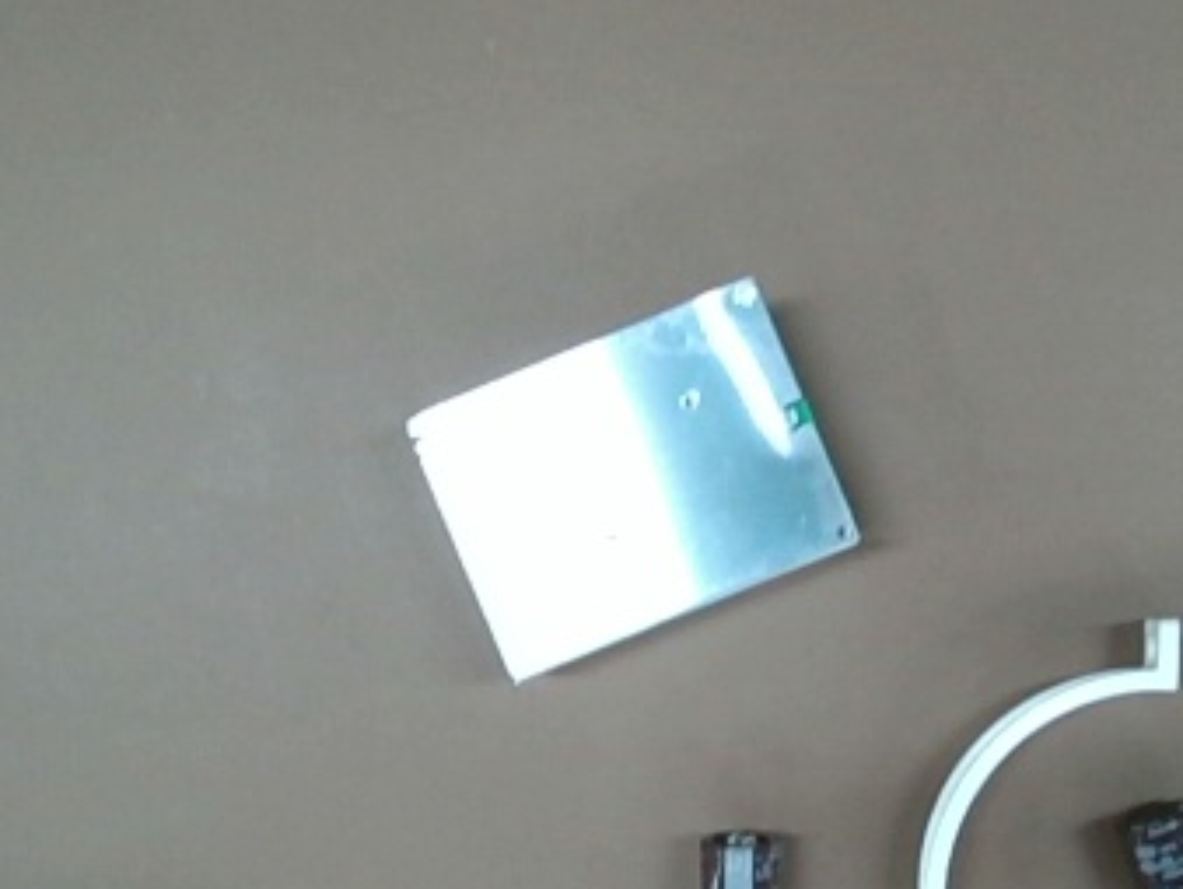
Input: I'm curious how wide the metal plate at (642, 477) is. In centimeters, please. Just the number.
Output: 13.0
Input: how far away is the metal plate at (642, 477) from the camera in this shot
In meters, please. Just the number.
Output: 0.468
